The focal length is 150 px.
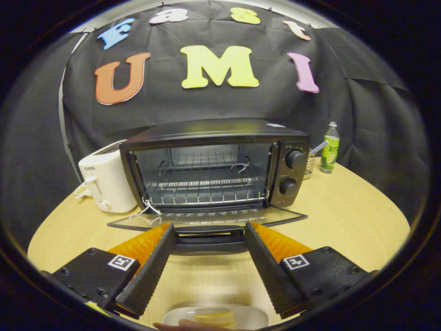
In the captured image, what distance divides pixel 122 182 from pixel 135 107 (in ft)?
1.462

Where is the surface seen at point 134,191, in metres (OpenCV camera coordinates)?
(-0.164, 0.056, 0.243)

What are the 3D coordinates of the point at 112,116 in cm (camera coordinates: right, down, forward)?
(-48.5, -26.0, 50.0)

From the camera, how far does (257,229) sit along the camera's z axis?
12.4 centimetres

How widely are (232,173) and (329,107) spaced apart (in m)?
0.794

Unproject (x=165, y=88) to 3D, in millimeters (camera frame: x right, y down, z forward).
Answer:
(-226, -375, 515)

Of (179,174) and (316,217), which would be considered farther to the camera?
(179,174)

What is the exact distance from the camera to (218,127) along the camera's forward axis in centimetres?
27.1

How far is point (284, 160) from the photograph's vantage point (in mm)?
236

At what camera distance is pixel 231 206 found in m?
0.295

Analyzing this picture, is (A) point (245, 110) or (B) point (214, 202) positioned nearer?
(B) point (214, 202)

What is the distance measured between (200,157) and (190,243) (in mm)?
386

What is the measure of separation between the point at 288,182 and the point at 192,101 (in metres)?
0.516

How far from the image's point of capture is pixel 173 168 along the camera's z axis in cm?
42.9

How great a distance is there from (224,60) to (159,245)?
2.464 ft

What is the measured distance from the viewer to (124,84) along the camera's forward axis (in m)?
0.459

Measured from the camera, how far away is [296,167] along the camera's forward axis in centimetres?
23.0

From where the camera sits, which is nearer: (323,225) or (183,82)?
(323,225)

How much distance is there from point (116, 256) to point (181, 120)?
0.596 m

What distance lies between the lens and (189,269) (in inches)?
6.50

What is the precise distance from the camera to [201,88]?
0.541m

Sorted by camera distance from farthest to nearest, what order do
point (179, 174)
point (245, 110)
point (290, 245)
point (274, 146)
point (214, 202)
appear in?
point (245, 110) > point (179, 174) > point (214, 202) > point (274, 146) > point (290, 245)

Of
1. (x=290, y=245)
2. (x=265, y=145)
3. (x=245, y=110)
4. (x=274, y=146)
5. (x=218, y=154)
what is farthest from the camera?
(x=245, y=110)
